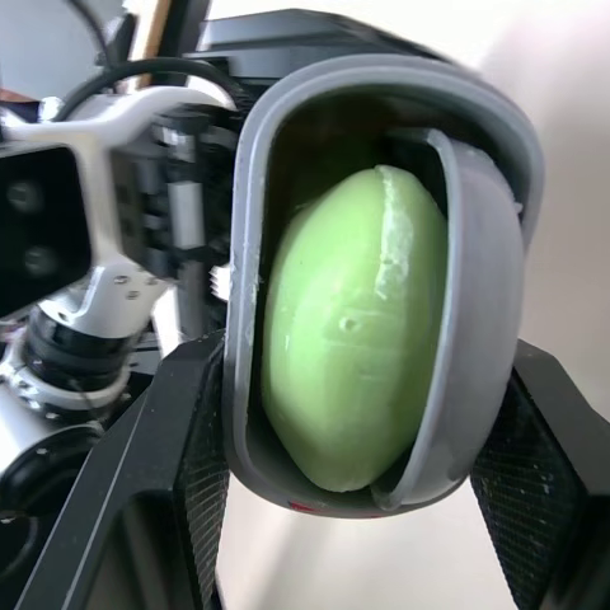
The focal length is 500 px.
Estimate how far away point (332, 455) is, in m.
0.065
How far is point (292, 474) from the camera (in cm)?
7.5
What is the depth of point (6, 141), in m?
0.137
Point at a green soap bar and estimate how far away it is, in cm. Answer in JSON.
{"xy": [353, 314], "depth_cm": 5.8}
